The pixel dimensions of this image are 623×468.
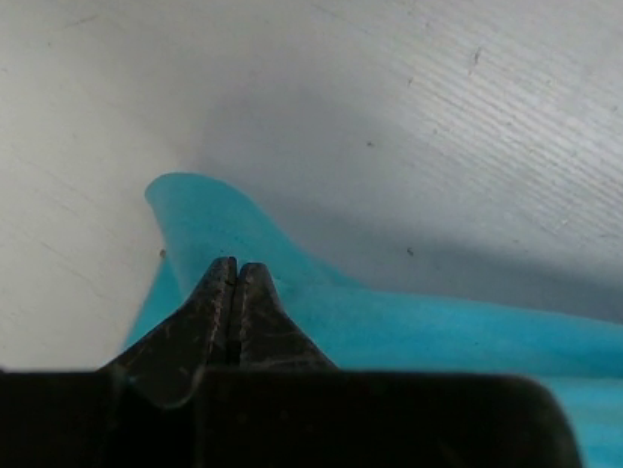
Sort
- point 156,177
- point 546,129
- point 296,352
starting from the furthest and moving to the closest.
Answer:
point 156,177, point 546,129, point 296,352

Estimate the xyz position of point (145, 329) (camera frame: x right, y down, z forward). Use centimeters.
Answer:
(-7.7, 4.4, 27.0)

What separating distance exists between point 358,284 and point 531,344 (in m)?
0.070

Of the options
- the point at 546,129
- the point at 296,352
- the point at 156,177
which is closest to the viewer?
the point at 296,352

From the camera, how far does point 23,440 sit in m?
0.032

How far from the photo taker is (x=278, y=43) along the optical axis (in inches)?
9.35

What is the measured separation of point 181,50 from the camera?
0.242 metres

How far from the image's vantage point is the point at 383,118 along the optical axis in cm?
23.9

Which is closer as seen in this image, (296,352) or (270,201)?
(296,352)

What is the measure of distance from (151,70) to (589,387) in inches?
8.33

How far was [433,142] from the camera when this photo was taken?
0.784ft

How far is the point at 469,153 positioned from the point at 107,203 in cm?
15.6

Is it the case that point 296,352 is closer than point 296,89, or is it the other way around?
point 296,352

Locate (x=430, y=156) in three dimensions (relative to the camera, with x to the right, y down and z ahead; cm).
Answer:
(4.7, -3.1, 24.0)

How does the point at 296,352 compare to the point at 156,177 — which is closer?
the point at 296,352

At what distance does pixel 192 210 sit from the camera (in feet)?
0.829

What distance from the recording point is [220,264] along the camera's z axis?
14.1cm

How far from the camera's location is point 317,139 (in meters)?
0.244

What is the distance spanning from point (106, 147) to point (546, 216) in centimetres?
18.6

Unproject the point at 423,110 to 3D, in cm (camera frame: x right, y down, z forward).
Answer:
(4.4, -4.9, 23.7)

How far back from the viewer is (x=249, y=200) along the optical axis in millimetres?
252

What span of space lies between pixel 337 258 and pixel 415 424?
219 mm

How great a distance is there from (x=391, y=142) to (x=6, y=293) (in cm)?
19.4
